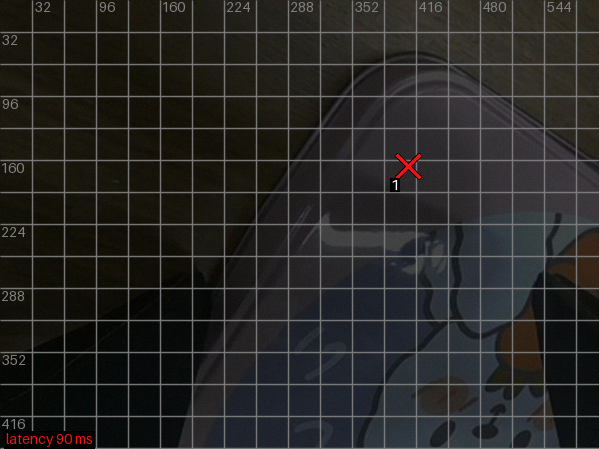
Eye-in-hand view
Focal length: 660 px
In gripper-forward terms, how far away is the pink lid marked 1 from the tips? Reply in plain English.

That'd be 2.4 centimetres.

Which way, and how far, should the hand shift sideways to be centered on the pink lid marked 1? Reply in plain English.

0.9 centimetres right to line up with the pink lid marked 1.

